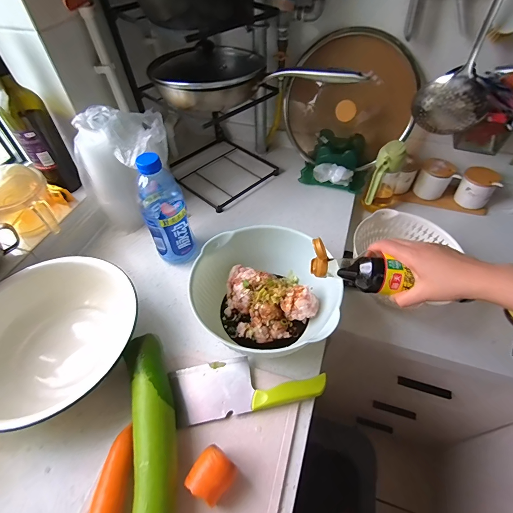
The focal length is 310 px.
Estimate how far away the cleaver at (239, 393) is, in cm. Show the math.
Edges: (175, 408), (325, 374)
Actual span ≈ 25.3 cm
Span in pixels = √((325 - 175)² + (408 - 374)²) = 154 px
Depth = focal length · actual span / span in pixels = 310 · 25.3 / 154 = 50.9 cm
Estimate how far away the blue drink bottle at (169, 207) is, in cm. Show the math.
Edges: (147, 151), (179, 264)
Actual span ≈ 23.5 cm
Span in pixels = √((179 - 147)² + (264 - 151)²) = 117 px
Depth = focal length · actual span / span in pixels = 310 · 23.5 / 117 = 62.3 cm
